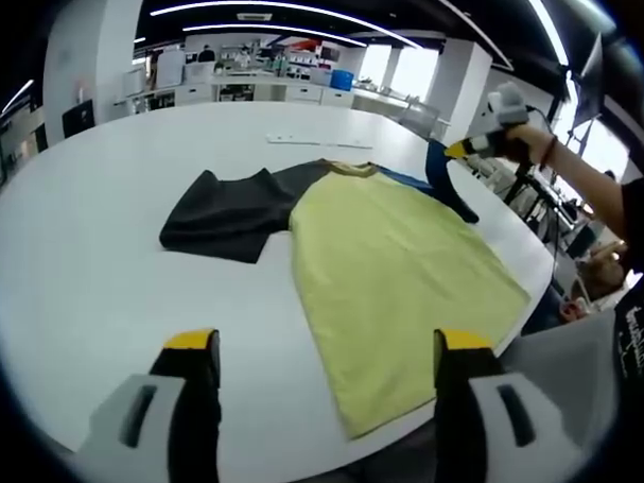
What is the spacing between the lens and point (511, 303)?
25.2 cm

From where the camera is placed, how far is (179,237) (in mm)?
231

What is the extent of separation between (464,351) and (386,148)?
0.66 m

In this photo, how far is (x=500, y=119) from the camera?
0.766ft

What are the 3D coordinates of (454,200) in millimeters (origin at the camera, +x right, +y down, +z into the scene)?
(274, -85, 399)

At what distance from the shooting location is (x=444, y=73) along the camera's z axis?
288.9cm

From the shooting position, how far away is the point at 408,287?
0.818 feet

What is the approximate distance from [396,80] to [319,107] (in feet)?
17.14

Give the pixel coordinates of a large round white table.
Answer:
(72, 265)

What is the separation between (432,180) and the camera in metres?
0.40

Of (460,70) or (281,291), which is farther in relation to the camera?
(460,70)

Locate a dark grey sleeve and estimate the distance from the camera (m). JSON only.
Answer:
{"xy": [227, 211], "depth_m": 0.271}

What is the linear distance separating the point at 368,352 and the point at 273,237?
17.5cm

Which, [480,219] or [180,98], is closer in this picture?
[480,219]

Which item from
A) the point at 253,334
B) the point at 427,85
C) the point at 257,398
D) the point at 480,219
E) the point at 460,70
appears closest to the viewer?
the point at 257,398

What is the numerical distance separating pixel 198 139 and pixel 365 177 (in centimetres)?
43.3

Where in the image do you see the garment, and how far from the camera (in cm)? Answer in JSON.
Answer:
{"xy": [396, 255], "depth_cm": 28.5}

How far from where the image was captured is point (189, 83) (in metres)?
1.52

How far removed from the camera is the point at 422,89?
377.3 cm

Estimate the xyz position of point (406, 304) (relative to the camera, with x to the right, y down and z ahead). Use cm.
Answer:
(9.5, 7.0, 23.1)
